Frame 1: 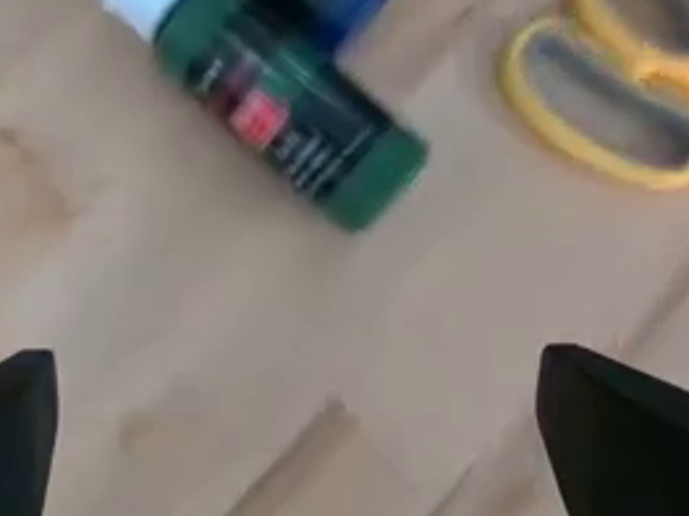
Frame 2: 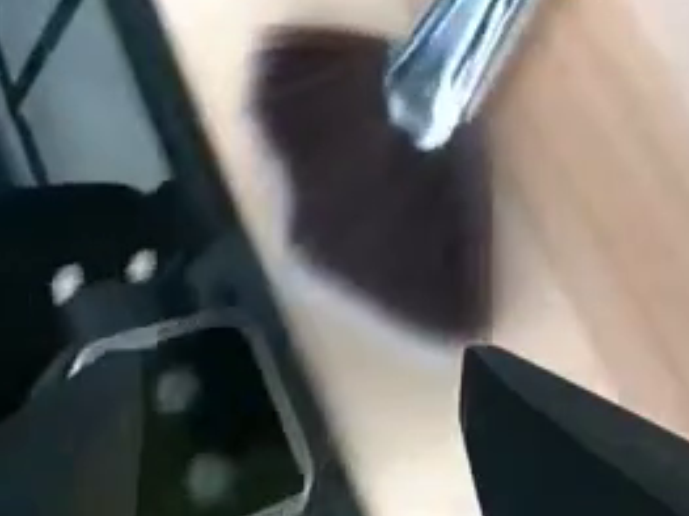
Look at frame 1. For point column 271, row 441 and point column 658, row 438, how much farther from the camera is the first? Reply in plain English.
Approximately 155 mm.
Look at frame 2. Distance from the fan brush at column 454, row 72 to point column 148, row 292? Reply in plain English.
Roughly 83 mm.
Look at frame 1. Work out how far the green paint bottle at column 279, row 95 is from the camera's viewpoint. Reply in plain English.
Roughly 220 mm from the viewpoint.
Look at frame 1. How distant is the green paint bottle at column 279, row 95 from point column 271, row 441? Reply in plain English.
~96 mm
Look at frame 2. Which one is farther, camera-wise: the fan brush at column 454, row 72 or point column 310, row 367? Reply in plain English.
I think point column 310, row 367.
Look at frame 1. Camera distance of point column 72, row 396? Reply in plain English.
I'd say 230 mm.
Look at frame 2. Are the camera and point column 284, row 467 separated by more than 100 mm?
yes
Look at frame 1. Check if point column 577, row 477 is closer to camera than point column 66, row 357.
yes
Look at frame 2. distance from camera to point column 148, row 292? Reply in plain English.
182 mm from the camera.
